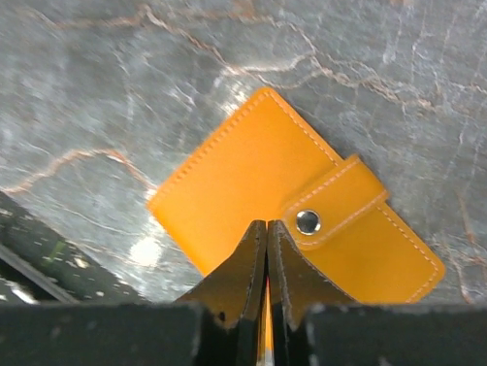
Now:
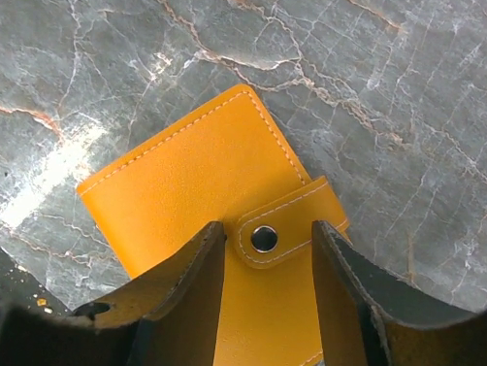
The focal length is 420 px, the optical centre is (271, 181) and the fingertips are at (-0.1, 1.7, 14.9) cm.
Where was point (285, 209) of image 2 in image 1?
[321, 192]
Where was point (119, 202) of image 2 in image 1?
[179, 210]
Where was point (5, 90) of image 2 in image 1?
[84, 139]
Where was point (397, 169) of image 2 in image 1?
[431, 133]
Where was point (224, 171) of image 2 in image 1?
[260, 166]
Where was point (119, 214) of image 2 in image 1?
[183, 221]
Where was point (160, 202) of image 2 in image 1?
[211, 204]
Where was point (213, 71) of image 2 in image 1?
[240, 83]
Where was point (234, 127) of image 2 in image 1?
[263, 127]
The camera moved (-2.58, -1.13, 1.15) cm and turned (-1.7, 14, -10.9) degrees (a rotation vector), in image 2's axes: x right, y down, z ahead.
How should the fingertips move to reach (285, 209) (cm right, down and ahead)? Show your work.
In image 1: (321, 192)
Lens distortion: small
Without the rotation = (321, 192) rotated by (1.7, -14, 10.9) degrees = (217, 179)
Disparity in x = 217 − 285 = -68 px
Pixels from centre = 217 − 271 = -54 px
Depth = (focal length × move right − pixels from centre × move ahead) / disparity = (420 × (-2.58) − (-54) × 1.15) / (-68) = (-1083.6 − (-62.1)) / (-68) = -1021.5 / (-68) = 15.0 cm
Right of the camera = (x − centre x) × depth / focal length = (285 − 271) × 15.0 / 420 = 0.5 cm
Down from the camera = (y − centre y) × depth / focal length = (209 − 181) × 15.0 / 420 = 1.0 cm
Offset = (right, down, depth) − fingertips = (0.5, 1.0, 15.0) − (-0.1, 1.7, 14.9) = (0.6, -0.7, 0.1) cm
Between the fingers? maybe
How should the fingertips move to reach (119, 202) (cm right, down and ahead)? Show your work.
In image 1: (179, 210)
Lens distortion: small
Without the rotation = (179, 210) rotated by (1.7, -14, 10.9) degrees = (61, 170)
Disparity in x = 61 − 119 = -58 px
Pixels from centre = 61 − 271 = -210 px
Depth = (focal length × move right − pixels from centre × move ahead) / disparity = (420 × (-2.58) − (-210) × 1.15) / (-58) = (-1083.6 − (-241.5)) / (-58) = -842.1 / (-58) = 14.5 cm
Right of the camera = (x − centre x) × depth / focal length = (119 − 271) × 14.5 / 420 = -5.2 cm
Down from the camera = (y − centre y) × depth / focal length = (202 − 181) × 14.5 / 420 = 0.7 cm
Offset = (right, down, depth) − fingertips = (-5.2, 0.7, 14.5) − (-0.1, 1.7, 14.9) = (-5.1, -1.0, -0.4) cm
Between the fingers? no
